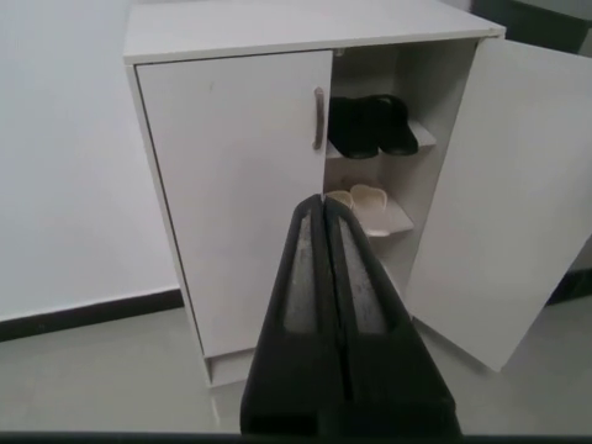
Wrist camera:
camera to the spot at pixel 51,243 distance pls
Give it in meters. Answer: 0.856 m
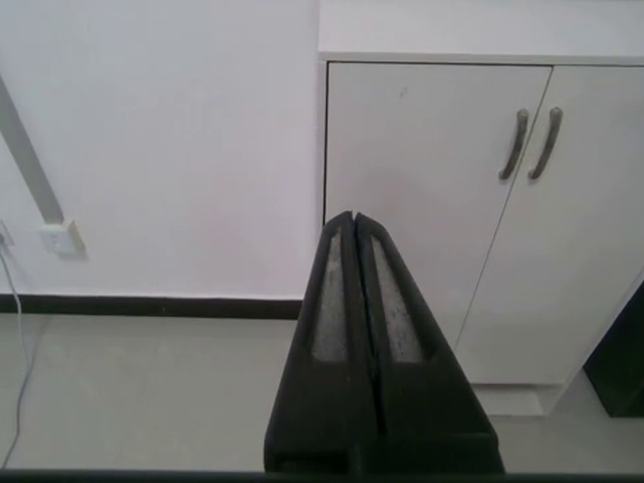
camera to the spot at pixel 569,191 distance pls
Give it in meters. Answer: 0.553 m
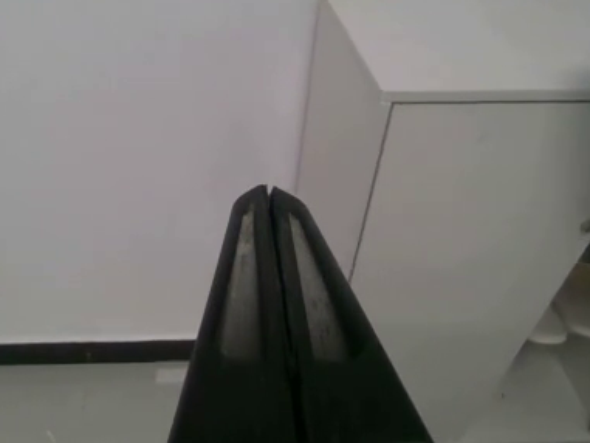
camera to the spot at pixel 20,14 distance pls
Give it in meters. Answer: 0.544 m
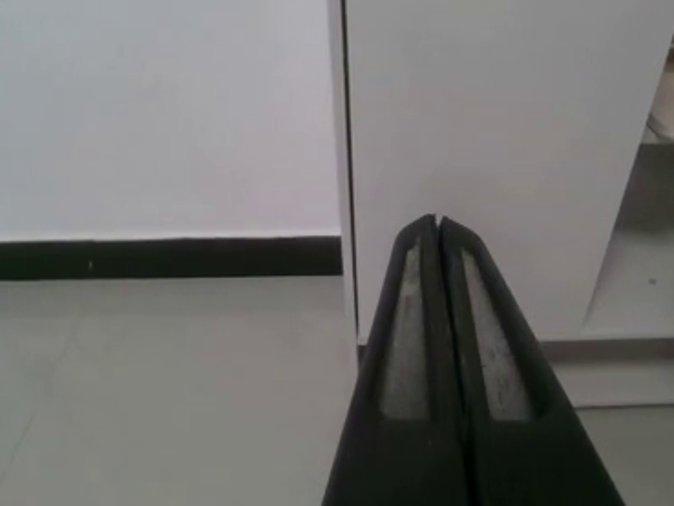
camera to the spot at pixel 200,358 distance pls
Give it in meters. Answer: 0.797 m
